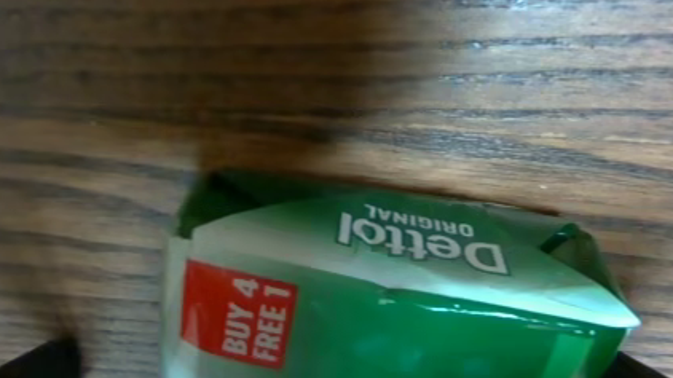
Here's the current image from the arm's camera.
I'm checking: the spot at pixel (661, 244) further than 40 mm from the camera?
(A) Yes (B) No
A
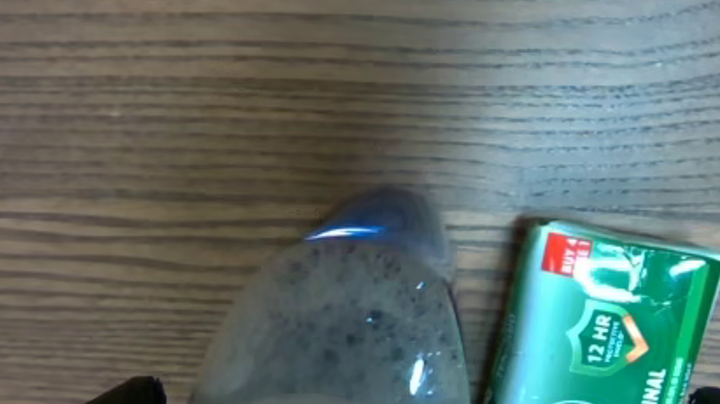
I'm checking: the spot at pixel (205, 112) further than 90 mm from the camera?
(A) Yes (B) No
A
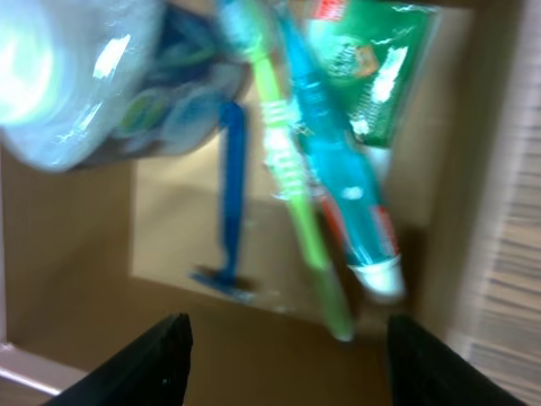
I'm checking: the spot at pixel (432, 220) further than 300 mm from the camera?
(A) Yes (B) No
B
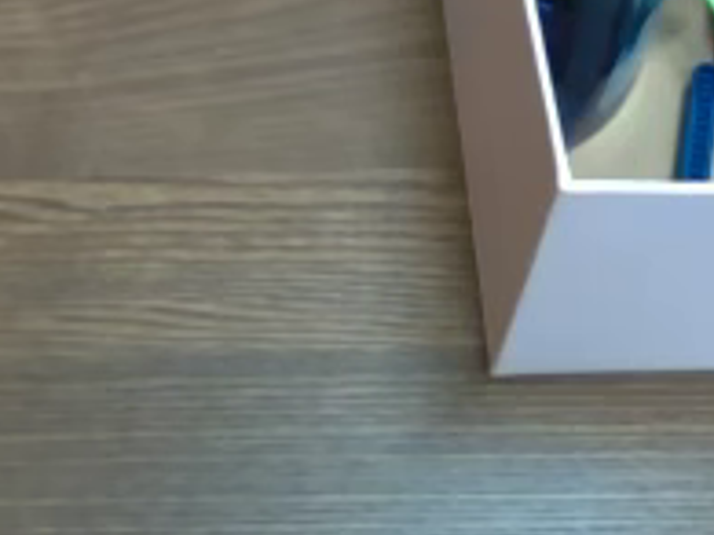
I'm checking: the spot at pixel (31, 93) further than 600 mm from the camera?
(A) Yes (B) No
B
